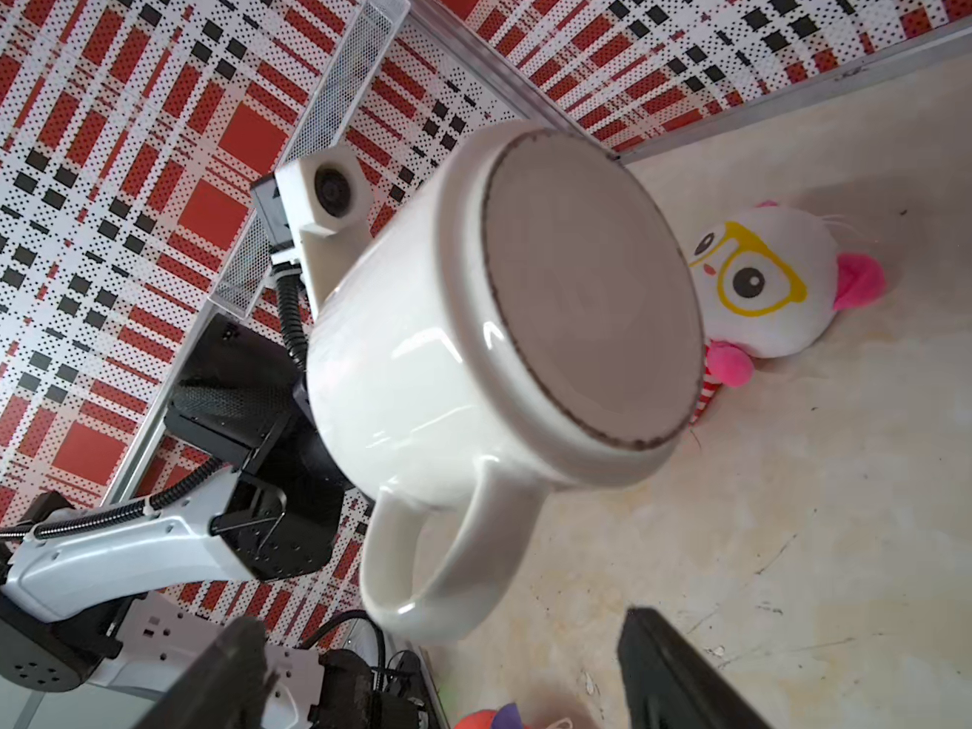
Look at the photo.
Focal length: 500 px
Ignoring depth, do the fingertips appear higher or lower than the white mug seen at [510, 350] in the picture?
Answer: lower
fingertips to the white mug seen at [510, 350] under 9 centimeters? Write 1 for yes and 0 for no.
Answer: 1
